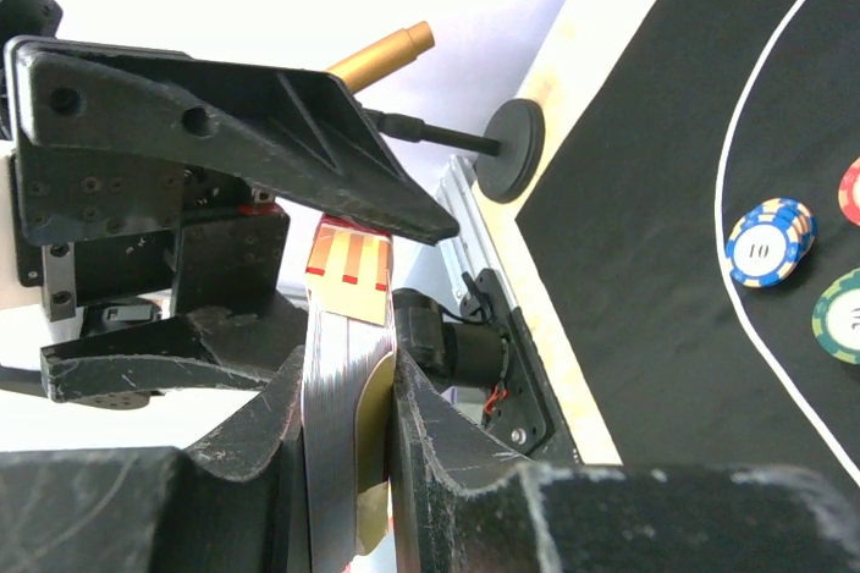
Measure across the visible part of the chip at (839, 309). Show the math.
Real size ≈ 3.8 cm
Endpoints: (839, 277), (839, 359)
Apparent size = 359 − 277 = 82 px
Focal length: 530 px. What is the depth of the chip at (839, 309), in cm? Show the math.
Depth = focal length × real size ÷ apparent size = 530 × 3.8 ÷ 82 = 24.6 cm
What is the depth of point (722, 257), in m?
0.323
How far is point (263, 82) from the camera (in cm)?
17.3
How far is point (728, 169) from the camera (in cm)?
32.6
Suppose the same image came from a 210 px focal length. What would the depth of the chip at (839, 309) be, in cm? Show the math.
Depth = focal length × real size ÷ apparent size = 210 × 3.8 ÷ 82 = 9.7 cm
